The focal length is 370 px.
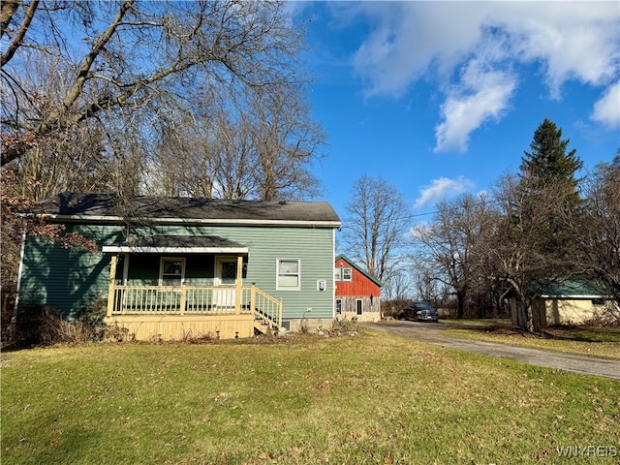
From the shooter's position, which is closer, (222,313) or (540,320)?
(222,313)

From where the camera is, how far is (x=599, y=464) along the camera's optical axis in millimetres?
3852

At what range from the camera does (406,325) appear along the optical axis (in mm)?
25109

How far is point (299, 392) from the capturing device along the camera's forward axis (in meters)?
6.16

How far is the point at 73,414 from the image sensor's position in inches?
208

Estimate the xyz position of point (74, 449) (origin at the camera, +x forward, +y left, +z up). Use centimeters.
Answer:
(432, 275, -252)

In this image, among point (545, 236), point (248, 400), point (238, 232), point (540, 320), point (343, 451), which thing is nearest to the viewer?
point (343, 451)

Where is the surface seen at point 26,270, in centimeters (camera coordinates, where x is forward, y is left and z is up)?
(1252, 956, -129)

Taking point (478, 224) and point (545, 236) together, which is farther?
point (478, 224)

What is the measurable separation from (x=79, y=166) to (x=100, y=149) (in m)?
1.00

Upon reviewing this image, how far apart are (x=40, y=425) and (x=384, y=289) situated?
45940 millimetres

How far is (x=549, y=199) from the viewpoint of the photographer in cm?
1748

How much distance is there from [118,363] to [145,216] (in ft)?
19.3

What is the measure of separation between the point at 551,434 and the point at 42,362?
945cm

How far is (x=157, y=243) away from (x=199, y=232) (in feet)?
6.41

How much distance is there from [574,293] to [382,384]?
2361 centimetres

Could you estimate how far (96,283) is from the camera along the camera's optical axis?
1284cm

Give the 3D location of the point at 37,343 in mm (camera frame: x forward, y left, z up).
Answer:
(10469, 7698, -3131)

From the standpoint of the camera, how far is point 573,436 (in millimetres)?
4500

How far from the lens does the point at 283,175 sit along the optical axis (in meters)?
29.6

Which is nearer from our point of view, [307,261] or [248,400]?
[248,400]

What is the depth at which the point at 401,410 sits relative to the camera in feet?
17.7

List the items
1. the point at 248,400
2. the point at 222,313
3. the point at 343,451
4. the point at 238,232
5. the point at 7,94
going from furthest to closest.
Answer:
the point at 238,232 > the point at 222,313 > the point at 7,94 > the point at 248,400 > the point at 343,451
